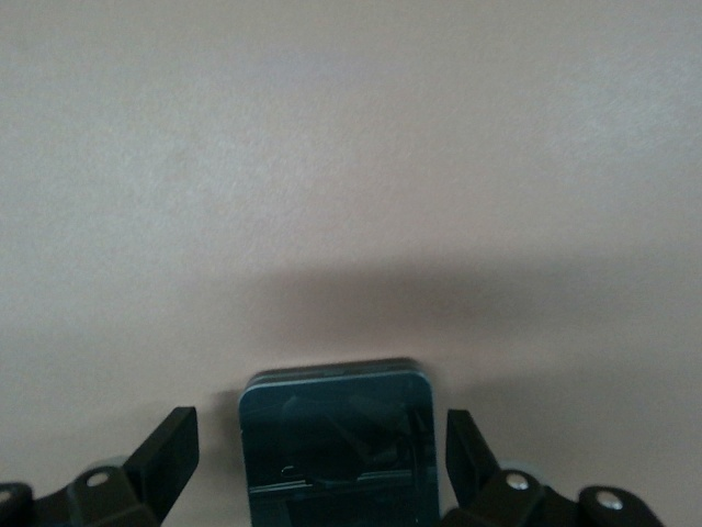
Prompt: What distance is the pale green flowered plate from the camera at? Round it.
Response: No pale green flowered plate in view, so I can't say.

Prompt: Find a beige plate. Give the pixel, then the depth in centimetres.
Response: I can't tell, because I don't see any beige plate.

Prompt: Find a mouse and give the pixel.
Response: This photo doesn't show any mouse.

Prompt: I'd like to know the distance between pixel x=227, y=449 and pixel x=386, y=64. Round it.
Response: about 16 cm

